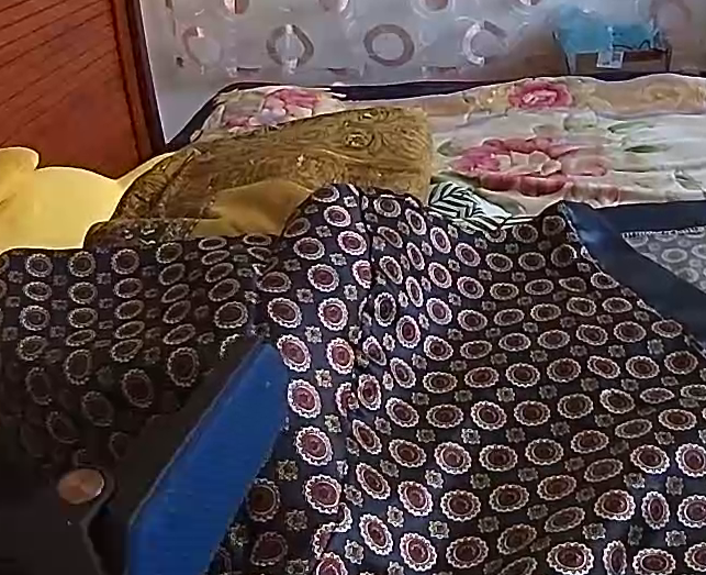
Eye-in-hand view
- Guess how far the point at (669, 379) is from the lens. Reply in plain English.
- Maybe 297 mm.
- What is the distance between the camera and the point at (484, 312)? Reply in plain English.
- 362 mm or so.
- Find the distance between the point at (326, 48) and the camera. Reply in plain English.
- Roughly 2095 mm.
- camera to the point at (541, 61) longer than camera to the point at (90, 18)?
- yes
